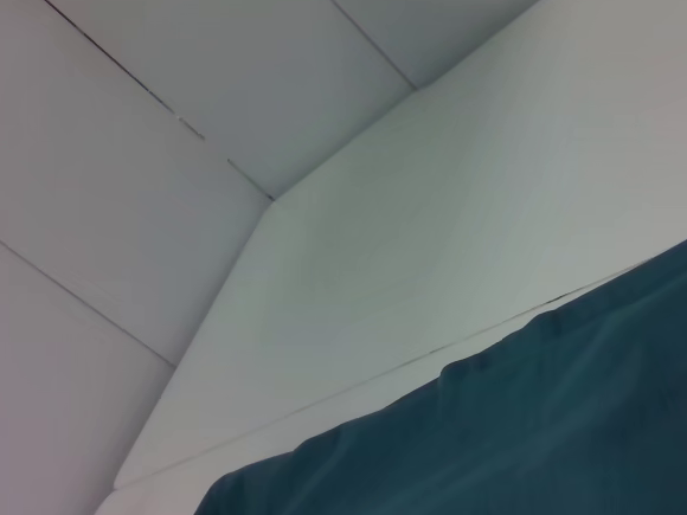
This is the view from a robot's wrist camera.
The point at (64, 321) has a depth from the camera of 101.5 centimeters.
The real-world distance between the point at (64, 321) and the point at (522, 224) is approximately 69.8 centimeters.
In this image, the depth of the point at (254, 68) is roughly 111.2 centimeters.
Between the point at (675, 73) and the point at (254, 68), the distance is 70.0 centimeters.
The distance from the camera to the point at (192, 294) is 117.3 centimeters.
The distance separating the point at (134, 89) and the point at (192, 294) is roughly 35.0 centimeters.
